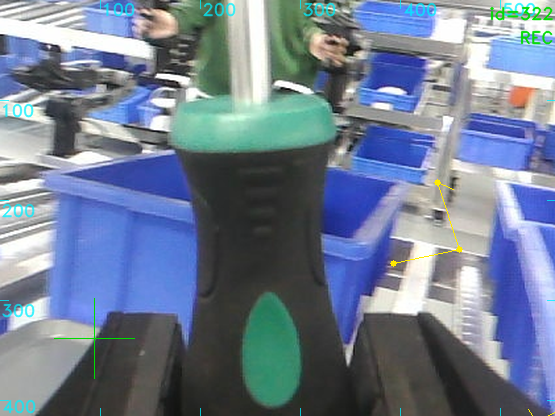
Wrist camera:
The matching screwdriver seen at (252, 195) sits 107 millimeters from the camera.
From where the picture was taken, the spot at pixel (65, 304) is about 709 millimeters away.
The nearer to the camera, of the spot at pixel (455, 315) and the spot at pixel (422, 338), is the spot at pixel (422, 338).
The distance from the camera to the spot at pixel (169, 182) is 954 millimeters.
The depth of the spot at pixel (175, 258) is 660 millimeters.
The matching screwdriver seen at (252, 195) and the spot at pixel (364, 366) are 34 millimeters apart.
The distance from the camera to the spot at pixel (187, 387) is 112 millimeters.
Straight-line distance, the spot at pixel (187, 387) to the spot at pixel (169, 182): 857 millimeters.
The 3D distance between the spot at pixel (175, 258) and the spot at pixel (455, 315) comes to 485 millimeters.
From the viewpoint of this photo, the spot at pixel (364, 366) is 110 millimeters away.
